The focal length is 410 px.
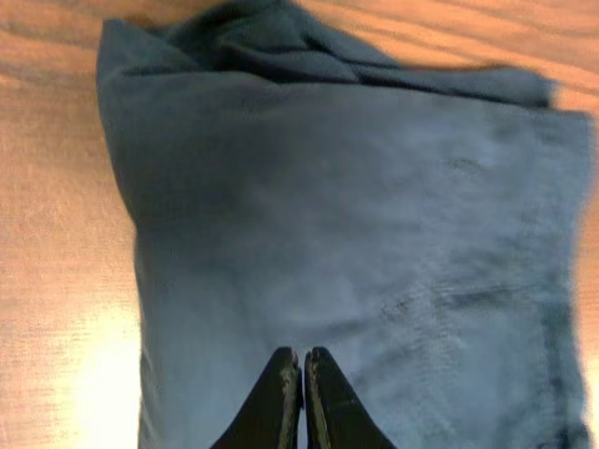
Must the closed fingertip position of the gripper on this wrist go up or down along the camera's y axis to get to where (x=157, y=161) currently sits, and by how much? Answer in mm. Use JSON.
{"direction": "up", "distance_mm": 63}

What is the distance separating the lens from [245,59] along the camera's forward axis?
0.660ft

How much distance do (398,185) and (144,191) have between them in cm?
13.2

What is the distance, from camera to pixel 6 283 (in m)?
0.177

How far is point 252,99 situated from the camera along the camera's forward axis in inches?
7.89

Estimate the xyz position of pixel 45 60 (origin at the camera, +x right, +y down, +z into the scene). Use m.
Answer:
(-0.113, -0.073, 0.179)

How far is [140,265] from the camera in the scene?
0.630 feet

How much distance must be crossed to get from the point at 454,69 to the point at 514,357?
0.181 m

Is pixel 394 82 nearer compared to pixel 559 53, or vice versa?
pixel 394 82

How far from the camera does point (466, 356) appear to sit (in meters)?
0.242

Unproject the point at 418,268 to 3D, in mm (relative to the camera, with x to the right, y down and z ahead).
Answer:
(68, 25, 231)

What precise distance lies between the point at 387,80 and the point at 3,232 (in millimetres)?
202

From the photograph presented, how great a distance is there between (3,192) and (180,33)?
10.7cm

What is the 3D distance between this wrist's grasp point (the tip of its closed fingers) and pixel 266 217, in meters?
0.120

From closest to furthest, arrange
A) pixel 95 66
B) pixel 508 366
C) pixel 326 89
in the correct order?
1. pixel 95 66
2. pixel 326 89
3. pixel 508 366

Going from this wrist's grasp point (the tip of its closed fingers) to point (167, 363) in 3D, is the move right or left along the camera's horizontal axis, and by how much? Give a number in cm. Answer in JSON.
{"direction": "left", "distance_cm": 6.3}

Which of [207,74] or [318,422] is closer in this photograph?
[318,422]

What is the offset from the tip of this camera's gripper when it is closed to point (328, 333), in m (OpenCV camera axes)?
(0.016, 0.025, 0.123)

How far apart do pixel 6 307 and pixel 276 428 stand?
170mm

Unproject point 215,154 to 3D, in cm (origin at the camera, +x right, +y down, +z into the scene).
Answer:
(-4.1, -3.4, 19.7)

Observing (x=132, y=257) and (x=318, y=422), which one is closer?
(x=318, y=422)

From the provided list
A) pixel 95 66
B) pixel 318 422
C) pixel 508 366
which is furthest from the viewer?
pixel 508 366

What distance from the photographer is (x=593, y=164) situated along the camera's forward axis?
10.45 inches

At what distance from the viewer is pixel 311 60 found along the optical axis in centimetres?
21.0

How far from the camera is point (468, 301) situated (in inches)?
9.51

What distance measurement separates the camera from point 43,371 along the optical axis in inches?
7.14

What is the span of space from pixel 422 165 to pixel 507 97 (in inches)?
2.96
